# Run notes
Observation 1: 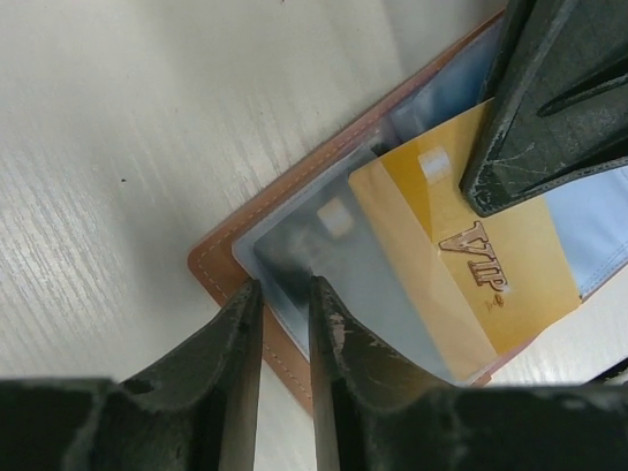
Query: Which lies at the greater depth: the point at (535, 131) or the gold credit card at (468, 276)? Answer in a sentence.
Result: Of the point at (535, 131) and the gold credit card at (468, 276), the one with the larger depth is the gold credit card at (468, 276).
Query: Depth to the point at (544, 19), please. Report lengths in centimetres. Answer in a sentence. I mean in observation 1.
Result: The estimated depth of the point at (544, 19) from the camera is 12.1 cm.
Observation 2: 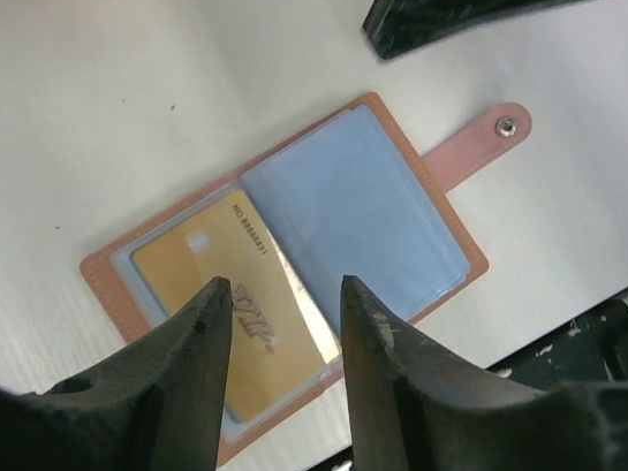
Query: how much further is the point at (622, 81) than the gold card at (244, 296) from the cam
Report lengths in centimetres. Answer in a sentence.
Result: Seen from the camera, the point at (622, 81) lies further off than the gold card at (244, 296) by about 7.3 cm.
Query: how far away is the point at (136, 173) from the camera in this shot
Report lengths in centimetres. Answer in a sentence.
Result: The point at (136, 173) has a depth from the camera of 21.4 cm.
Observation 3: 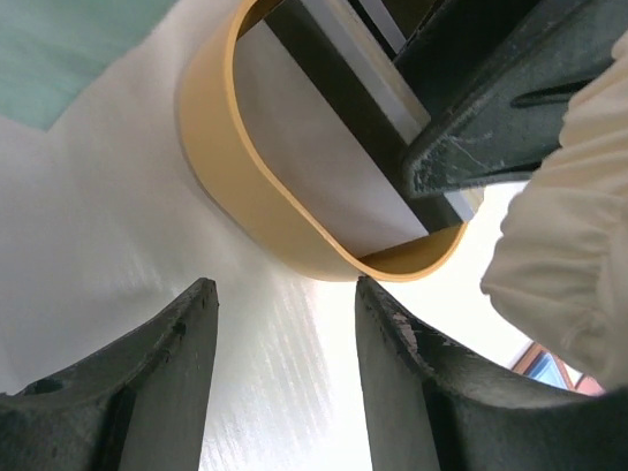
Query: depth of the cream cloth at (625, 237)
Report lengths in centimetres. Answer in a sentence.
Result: The estimated depth of the cream cloth at (625, 237) from the camera is 7.9 cm.
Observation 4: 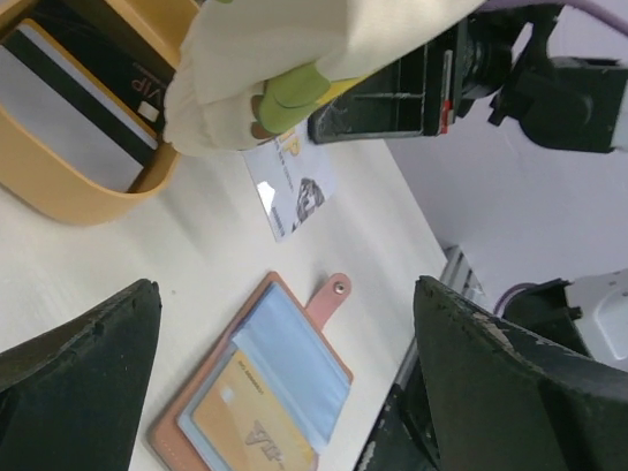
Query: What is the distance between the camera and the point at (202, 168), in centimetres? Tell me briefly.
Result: The scene depth at the point at (202, 168) is 34.0 cm.
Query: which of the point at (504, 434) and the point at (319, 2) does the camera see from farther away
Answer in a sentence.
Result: Of the point at (504, 434) and the point at (319, 2), the one sitting further away is the point at (319, 2).
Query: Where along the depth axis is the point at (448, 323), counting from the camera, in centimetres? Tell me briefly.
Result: The point at (448, 323) is at a depth of 11.6 cm.
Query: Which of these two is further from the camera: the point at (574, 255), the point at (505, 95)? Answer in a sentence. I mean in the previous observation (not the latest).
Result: Comparing how far the point at (574, 255) and the point at (505, 95) are from the camera, the farther is the point at (505, 95).
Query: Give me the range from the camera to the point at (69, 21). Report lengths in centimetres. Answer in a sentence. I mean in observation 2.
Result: Relative to the camera, the point at (69, 21) sits at a depth of 21.2 cm.
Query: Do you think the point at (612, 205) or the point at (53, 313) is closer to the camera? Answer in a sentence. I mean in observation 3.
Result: Of the point at (612, 205) and the point at (53, 313), the camera is closer to the point at (612, 205).
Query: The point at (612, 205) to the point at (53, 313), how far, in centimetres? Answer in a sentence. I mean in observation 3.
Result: Measured point to point, the point at (612, 205) and the point at (53, 313) are 13.4 cm apart.
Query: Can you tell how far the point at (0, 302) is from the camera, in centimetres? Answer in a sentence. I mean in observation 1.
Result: The range from the camera to the point at (0, 302) is 13.4 cm.
